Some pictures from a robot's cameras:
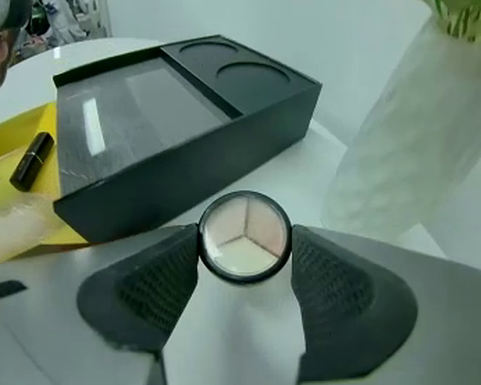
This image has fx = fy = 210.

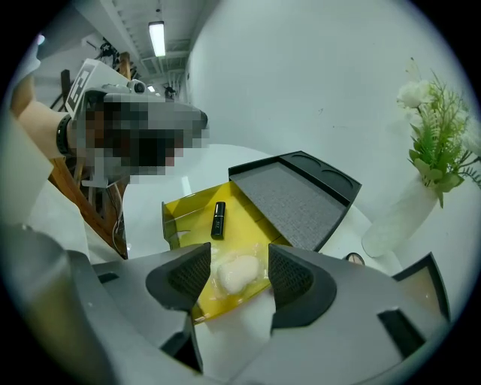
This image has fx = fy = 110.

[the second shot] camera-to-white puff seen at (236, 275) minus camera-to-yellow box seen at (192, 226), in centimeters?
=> Just about -9.1 cm.
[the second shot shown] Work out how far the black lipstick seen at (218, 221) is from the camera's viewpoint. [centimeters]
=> The black lipstick seen at (218, 221) sits about 19.2 cm away.
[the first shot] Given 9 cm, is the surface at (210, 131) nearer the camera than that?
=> No
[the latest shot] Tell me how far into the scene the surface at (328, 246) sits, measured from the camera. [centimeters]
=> 17.3 cm, roughly.
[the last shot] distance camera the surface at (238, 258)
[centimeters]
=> Estimated at 13.6 cm.
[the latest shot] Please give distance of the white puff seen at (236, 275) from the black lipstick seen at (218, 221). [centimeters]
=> About 9.5 cm apart.
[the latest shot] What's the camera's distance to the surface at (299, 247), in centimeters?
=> The surface at (299, 247) sits about 11.9 cm away.
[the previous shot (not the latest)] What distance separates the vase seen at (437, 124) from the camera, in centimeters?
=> I'd say 7.1 cm.
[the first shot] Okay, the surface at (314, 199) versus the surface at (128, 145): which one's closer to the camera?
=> the surface at (128, 145)
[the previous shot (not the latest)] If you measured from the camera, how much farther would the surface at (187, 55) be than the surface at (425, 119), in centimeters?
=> The surface at (187, 55) is 14.7 cm farther back.
